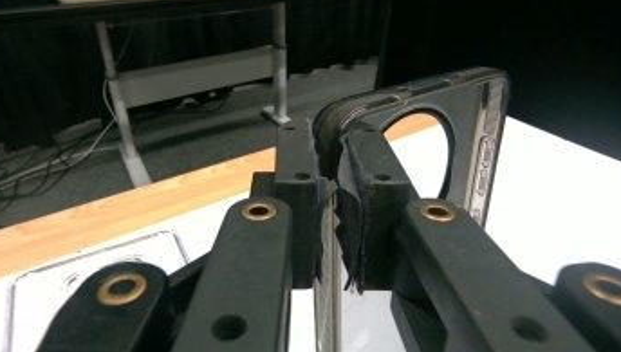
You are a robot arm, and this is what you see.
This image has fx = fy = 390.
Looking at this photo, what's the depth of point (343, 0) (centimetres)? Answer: 238.9 cm
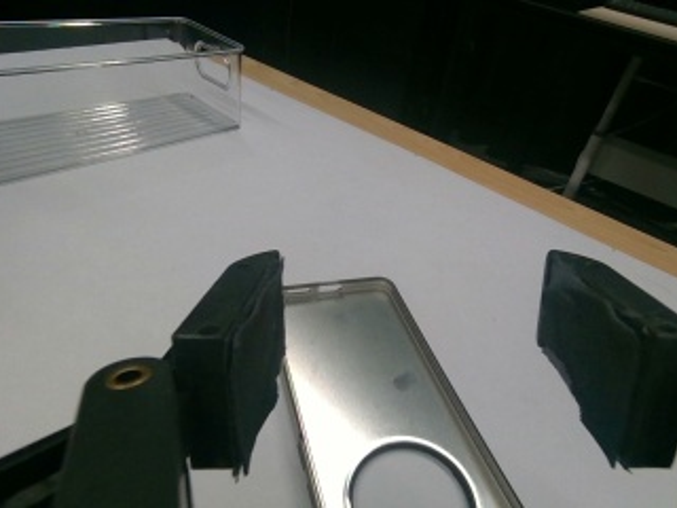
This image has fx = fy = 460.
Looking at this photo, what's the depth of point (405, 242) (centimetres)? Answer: 33.3 cm
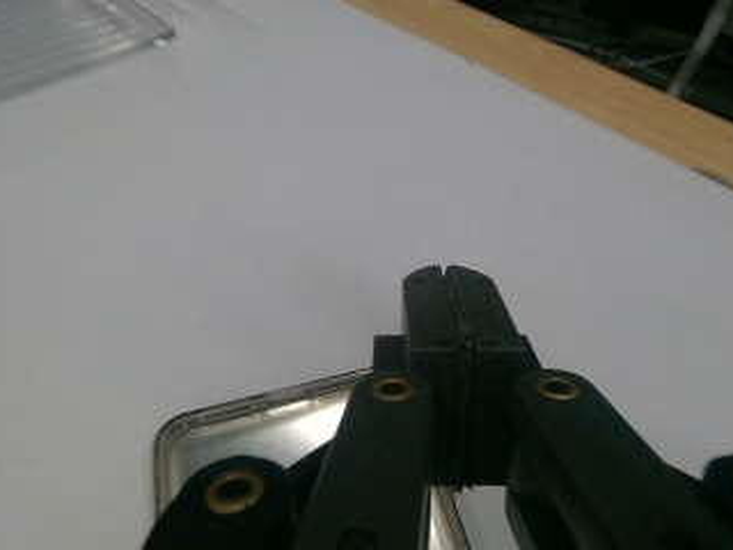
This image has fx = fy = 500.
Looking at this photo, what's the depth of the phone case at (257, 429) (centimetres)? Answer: 15.9 cm
